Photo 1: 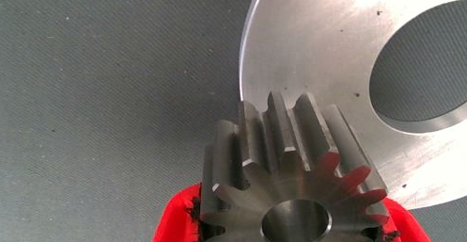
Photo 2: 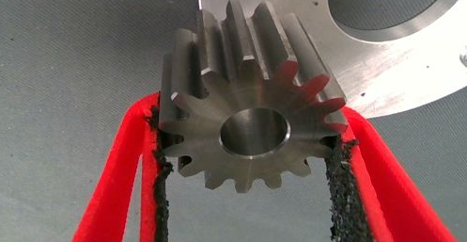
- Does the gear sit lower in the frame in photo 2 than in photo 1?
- No.
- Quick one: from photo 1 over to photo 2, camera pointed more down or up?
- Down.
